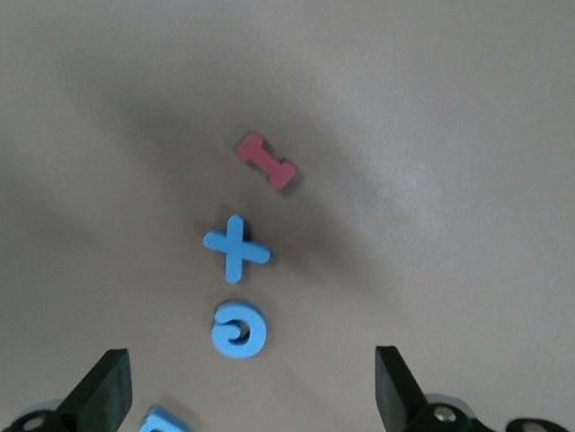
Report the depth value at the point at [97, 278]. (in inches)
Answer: Depth: 9.6 in.
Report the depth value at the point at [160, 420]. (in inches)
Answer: Depth: 9.8 in.
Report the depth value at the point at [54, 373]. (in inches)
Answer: Depth: 10.0 in.
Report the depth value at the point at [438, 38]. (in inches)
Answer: Depth: 8.4 in.
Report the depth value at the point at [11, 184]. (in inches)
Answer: Depth: 9.3 in.
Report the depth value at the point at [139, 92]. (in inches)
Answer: Depth: 8.9 in.
